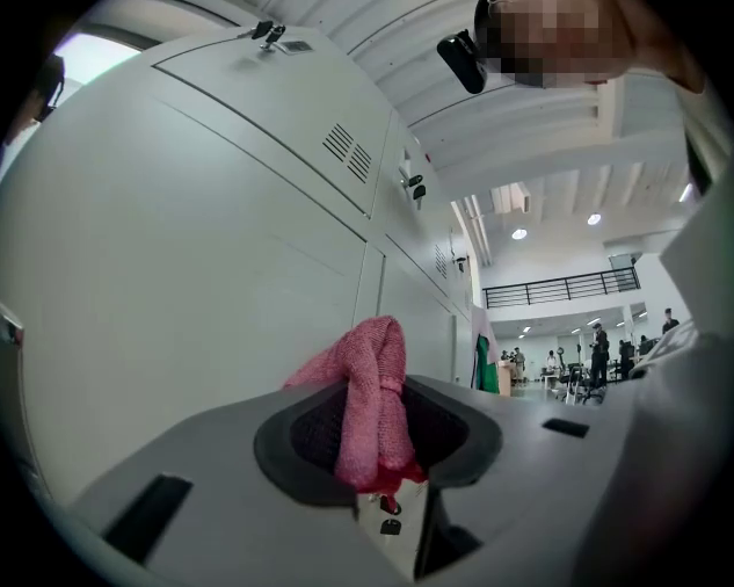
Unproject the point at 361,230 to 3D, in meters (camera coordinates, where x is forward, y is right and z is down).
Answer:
(0.173, -0.006, -0.065)

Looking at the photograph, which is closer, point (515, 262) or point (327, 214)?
point (327, 214)

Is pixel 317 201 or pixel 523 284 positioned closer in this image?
pixel 317 201

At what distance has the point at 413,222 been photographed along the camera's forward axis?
282mm

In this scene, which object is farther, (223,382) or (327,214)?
(327,214)

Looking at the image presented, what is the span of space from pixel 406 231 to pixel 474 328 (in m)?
1.264

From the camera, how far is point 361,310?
159 mm

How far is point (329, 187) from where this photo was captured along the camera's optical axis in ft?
0.477

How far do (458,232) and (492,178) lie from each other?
1.088 m

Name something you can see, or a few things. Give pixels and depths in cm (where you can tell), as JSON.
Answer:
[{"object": "cloth", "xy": [369, 399], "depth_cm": 8.4}, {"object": "door", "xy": [172, 289]}]

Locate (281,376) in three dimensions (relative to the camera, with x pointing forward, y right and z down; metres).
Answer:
(0.098, -0.054, 0.052)

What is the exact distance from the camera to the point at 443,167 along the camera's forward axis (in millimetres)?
1358

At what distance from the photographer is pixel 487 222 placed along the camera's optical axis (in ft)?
14.216

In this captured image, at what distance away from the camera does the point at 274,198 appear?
0.345ft

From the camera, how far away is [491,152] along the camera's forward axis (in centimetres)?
103.1

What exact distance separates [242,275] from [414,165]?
433mm

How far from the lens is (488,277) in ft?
18.641

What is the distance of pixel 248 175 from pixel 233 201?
2.3 cm
